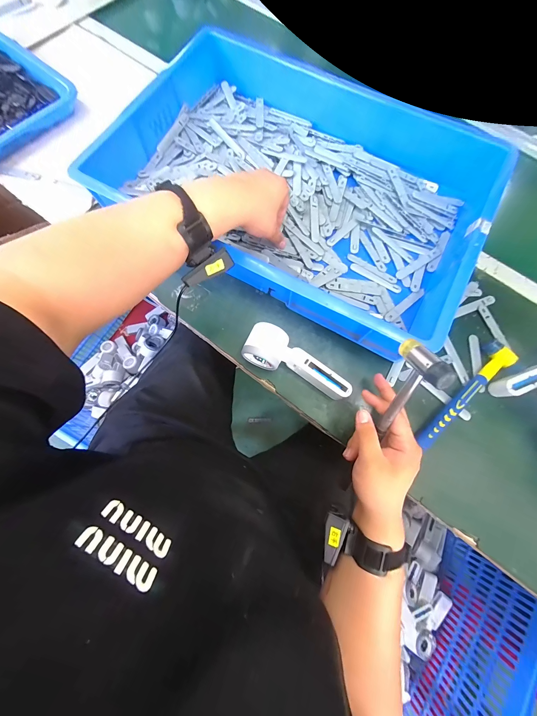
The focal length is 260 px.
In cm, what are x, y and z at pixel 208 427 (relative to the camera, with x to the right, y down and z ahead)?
(-12.5, 14.5, 55.2)

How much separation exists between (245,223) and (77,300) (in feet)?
0.74

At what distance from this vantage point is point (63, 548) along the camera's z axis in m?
0.17

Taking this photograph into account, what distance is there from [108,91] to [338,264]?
2.119ft

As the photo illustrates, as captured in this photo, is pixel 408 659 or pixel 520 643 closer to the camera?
pixel 520 643

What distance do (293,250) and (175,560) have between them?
0.45 meters

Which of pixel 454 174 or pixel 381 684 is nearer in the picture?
pixel 381 684

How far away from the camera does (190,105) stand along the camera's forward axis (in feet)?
1.73

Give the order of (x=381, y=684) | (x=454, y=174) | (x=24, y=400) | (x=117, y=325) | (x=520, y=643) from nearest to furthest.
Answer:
(x=24, y=400), (x=381, y=684), (x=454, y=174), (x=520, y=643), (x=117, y=325)

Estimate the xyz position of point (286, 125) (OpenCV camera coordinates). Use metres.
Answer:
(0.035, -0.463, 0.527)

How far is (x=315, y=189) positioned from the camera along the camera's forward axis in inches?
19.46

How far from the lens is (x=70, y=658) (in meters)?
0.14

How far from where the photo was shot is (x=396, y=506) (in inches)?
12.42

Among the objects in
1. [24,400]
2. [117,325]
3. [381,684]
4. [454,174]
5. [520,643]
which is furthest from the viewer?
[117,325]

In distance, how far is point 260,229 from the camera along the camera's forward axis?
1.243 feet

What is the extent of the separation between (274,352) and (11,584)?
1.037ft

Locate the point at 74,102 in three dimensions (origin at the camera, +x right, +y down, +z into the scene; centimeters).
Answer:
(-40.0, -52.7, 54.6)

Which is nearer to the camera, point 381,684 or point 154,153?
point 381,684

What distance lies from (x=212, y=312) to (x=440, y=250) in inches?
16.40

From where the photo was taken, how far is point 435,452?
0.52 m

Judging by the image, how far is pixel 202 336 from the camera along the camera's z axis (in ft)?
1.44

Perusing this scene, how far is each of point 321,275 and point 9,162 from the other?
0.65 meters

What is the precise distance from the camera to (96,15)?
0.67m
